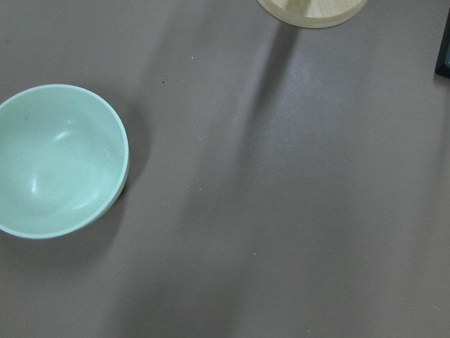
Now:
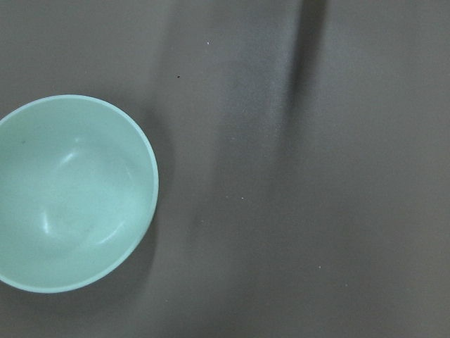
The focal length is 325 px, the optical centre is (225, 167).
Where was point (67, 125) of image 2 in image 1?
[64, 109]
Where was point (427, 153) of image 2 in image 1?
[360, 173]
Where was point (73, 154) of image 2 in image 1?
[66, 134]
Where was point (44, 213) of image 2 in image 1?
[35, 179]
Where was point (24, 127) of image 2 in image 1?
[29, 106]
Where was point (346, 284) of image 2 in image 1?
[274, 270]
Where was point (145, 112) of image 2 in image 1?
[131, 107]
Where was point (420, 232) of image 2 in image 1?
[342, 236]
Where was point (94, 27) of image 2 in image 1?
[100, 32]
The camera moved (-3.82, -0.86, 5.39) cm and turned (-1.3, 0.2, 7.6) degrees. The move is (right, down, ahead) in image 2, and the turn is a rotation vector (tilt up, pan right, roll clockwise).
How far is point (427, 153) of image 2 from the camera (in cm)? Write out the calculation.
Same point in image 1: (360, 173)
Lens distortion: small
Without the rotation = (360, 173) rotated by (1.3, -0.2, -7.6) degrees = (358, 148)
Shift in x = 358 − 427 = -69 px
Pixels from centre = 358 − 225 = 133 px
Depth = (focal length × move right − pixels from centre × move ahead) ÷ shift = (325 × (-3.82) − 133 × 5.39) ÷ (-69) = (-1241.5 − 716.87) ÷ (-69) = -1958.37 ÷ (-69) = 28.4 cm
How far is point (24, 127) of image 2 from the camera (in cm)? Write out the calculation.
Same point in image 1: (29, 106)
Lens distortion: small
Without the rotation = (29, 106) rotated by (1.3, -0.2, -7.6) degrees = (20, 125)
Shift in x = 20 − 24 = -4 px, too small to triangulate
Depth ≈ 24.2 cm
